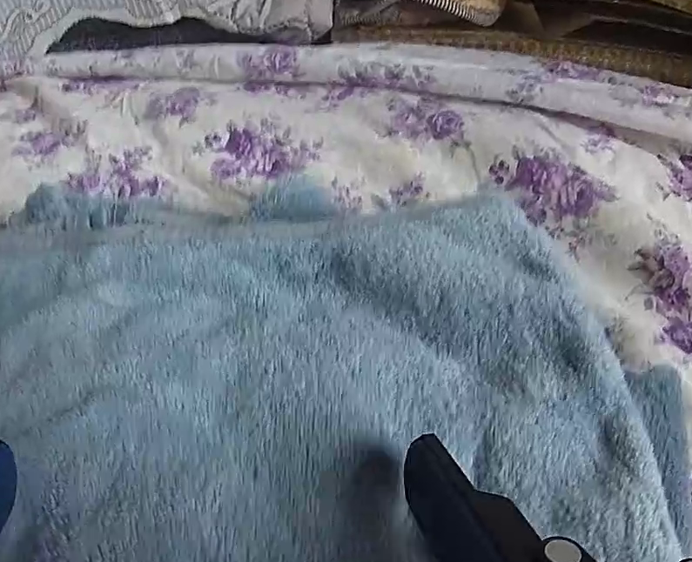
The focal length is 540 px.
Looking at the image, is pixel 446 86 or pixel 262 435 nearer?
pixel 262 435

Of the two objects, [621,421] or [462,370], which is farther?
[462,370]

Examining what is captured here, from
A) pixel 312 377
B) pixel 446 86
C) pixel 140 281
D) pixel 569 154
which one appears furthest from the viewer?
pixel 446 86

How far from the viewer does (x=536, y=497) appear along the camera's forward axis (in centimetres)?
11.1

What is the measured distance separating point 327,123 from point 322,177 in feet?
0.127

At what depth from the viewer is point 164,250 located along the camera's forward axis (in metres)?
0.181

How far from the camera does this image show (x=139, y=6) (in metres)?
0.453

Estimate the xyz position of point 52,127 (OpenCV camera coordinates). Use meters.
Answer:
(-0.203, -0.113, 0.329)

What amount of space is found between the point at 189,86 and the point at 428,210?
0.710 ft

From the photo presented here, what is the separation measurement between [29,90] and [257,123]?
0.782 feet

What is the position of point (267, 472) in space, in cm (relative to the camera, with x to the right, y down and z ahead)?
(-1.7, 4.5, 11.9)

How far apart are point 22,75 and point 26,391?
39.2cm

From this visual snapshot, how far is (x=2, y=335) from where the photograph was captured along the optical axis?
0.500 feet

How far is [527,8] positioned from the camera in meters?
0.443

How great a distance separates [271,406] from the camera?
136 mm

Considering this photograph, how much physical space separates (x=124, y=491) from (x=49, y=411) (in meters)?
0.036

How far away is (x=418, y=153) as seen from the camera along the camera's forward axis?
0.268 metres

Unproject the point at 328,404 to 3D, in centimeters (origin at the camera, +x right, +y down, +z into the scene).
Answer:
(-0.4, 3.2, 13.6)

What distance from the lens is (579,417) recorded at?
128 millimetres

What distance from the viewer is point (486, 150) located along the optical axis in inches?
10.12

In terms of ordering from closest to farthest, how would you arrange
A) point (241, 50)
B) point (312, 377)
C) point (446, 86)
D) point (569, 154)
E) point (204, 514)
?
point (204, 514)
point (312, 377)
point (569, 154)
point (446, 86)
point (241, 50)

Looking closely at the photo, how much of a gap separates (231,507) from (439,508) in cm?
4.7

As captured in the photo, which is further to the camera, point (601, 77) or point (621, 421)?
point (601, 77)
